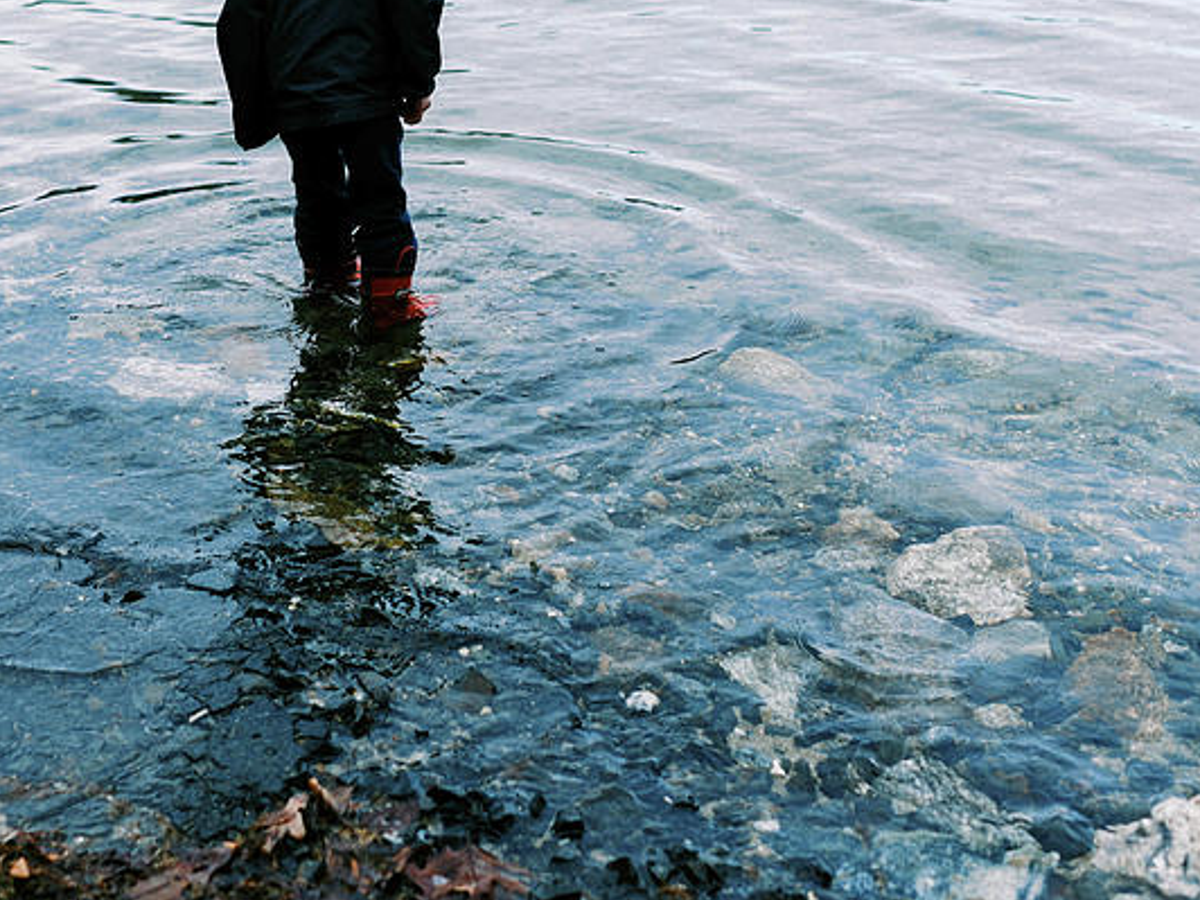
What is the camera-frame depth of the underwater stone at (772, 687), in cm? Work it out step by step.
Edges: (719, 665), (819, 665)
True size across the line of sight ≈ 34.4 cm
Apparent size = 819 − 719 = 100 px
Focal length ≈ 1610 px
Depth = focal length × true size / apparent size = 1610 × 34.4 / 100 = 553.8 cm
